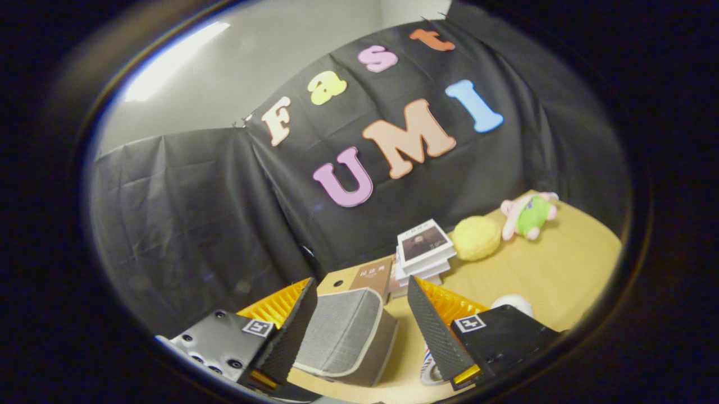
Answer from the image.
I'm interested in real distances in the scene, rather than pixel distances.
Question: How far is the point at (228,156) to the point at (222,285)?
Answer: 90.8 centimetres.

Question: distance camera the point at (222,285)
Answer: 59.3 centimetres.

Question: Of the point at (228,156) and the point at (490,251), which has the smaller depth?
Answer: The point at (490,251).

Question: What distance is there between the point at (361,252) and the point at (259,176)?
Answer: 86.5 centimetres.

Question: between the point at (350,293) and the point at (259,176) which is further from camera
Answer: The point at (259,176).

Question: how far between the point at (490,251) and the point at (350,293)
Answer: 42.7 centimetres.

